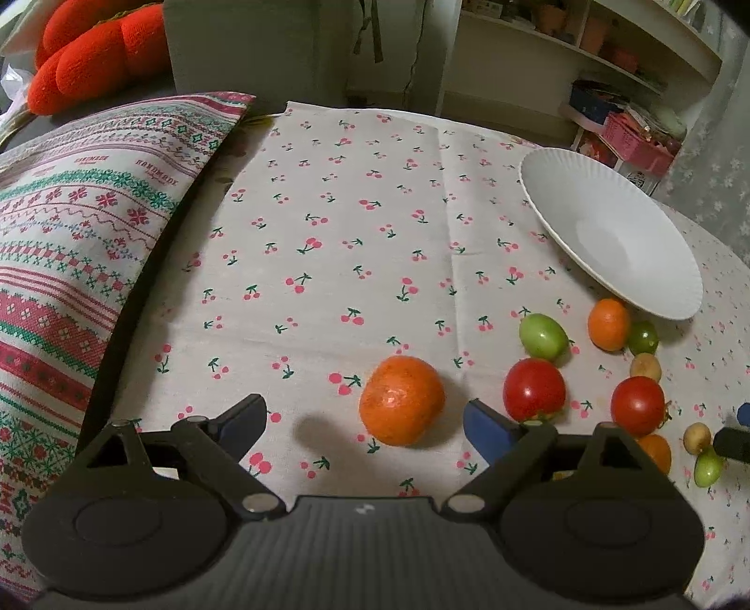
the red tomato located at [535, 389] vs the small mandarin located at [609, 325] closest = The red tomato
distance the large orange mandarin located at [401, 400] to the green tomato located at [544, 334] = 4 in
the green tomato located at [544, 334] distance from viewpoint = 7 in
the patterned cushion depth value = 6 in
